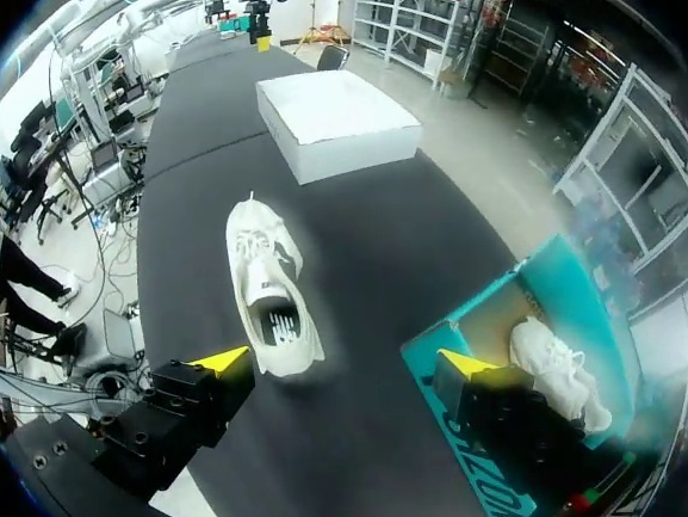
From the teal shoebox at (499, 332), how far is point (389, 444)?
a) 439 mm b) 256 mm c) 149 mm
b

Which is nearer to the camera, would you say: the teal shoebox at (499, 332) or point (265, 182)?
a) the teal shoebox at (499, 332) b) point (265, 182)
a

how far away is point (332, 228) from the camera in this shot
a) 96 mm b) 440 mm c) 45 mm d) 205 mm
b

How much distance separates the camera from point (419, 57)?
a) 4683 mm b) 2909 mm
b

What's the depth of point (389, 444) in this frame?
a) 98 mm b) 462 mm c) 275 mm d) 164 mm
c

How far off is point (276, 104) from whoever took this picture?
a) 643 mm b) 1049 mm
a

